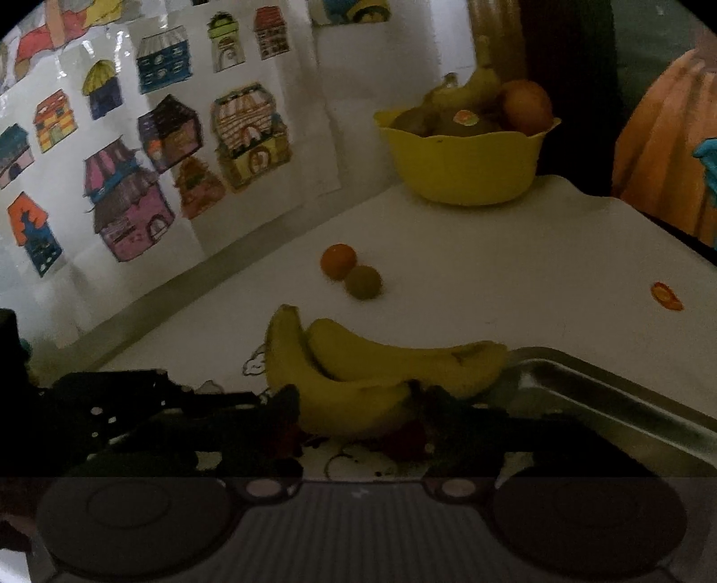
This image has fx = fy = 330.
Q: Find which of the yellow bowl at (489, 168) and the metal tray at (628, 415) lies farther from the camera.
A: The yellow bowl
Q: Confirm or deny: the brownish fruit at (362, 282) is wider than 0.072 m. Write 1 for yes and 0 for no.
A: 0
